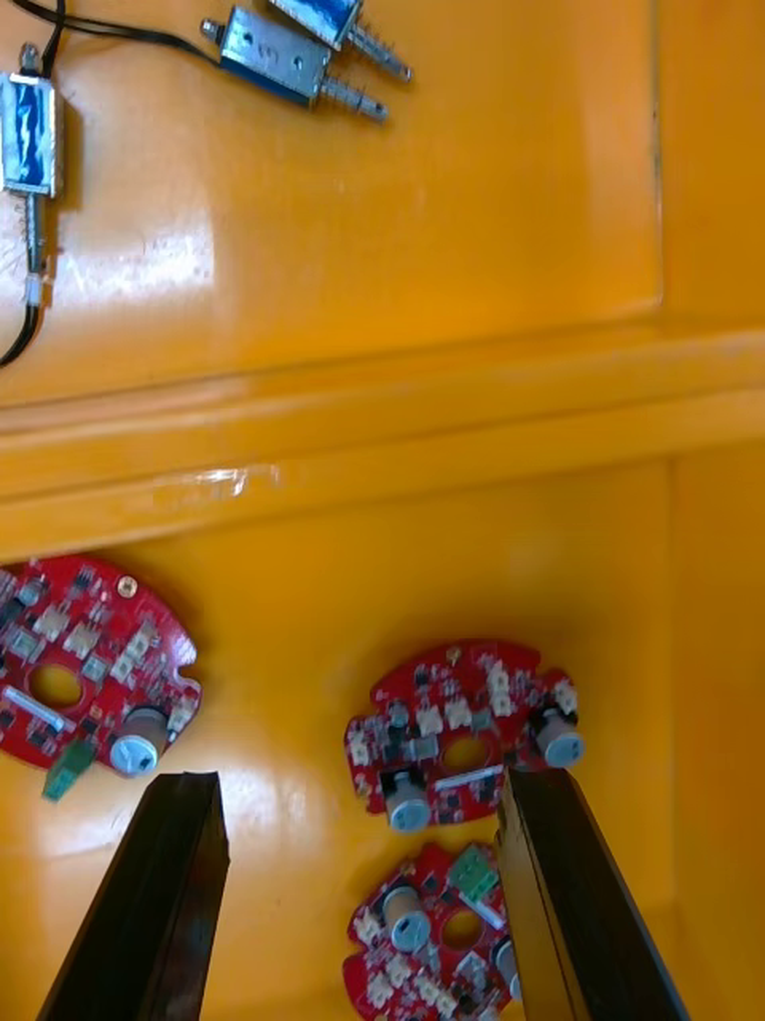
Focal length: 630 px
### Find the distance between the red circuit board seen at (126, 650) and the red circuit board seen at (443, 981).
roughly 20.5 centimetres

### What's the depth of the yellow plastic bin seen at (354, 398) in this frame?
roughly 15.5 centimetres

